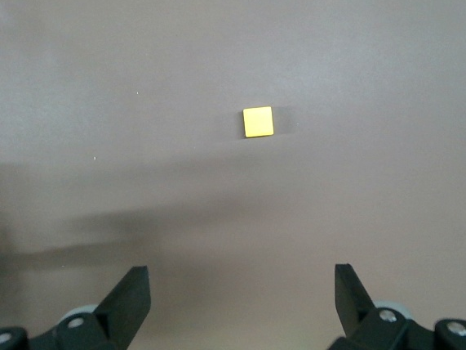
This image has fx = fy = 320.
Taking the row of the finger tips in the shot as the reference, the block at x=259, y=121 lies above it.
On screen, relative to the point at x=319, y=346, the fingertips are higher.
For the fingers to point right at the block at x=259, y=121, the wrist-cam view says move up.
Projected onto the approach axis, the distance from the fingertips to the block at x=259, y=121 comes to 42.2 centimetres.
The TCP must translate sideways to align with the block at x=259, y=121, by 0.7 centimetres right.
